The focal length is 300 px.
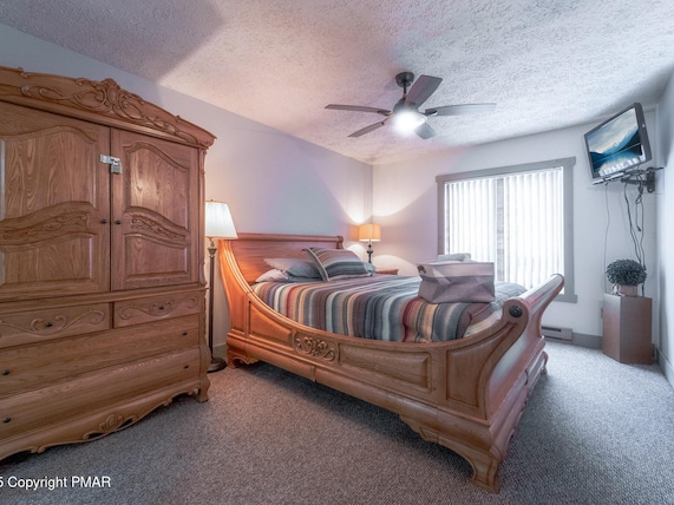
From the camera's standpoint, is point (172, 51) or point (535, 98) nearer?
point (172, 51)

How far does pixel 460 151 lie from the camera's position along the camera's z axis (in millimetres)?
4360

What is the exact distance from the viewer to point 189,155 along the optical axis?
2.12m

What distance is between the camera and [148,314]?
1.92 metres

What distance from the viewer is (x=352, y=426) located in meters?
1.88

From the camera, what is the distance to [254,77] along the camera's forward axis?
2.56m

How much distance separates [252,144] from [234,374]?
2417 mm

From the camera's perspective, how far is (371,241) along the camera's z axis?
16.3 ft

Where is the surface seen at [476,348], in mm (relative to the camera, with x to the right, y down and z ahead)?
(681, 470, 1468)

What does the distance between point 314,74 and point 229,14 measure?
80cm

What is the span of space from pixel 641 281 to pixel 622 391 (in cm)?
121

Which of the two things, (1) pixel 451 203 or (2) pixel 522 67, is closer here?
(2) pixel 522 67

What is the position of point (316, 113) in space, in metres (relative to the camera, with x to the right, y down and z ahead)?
(-0.22, -1.49, 3.24)

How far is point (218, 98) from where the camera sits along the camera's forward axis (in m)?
2.94

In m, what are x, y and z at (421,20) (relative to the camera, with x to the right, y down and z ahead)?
(0.54, -1.48, 1.91)

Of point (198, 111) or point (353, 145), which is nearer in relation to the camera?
point (198, 111)

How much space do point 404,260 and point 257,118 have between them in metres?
3.03

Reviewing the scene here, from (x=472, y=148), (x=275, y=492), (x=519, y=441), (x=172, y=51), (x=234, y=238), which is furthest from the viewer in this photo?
(x=472, y=148)

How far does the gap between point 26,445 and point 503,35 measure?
3664mm

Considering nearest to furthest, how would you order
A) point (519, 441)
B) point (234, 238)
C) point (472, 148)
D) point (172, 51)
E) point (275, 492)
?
point (275, 492), point (519, 441), point (172, 51), point (234, 238), point (472, 148)

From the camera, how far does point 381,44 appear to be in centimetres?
213

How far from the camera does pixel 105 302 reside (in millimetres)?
1741

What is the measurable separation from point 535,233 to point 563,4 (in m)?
2.71
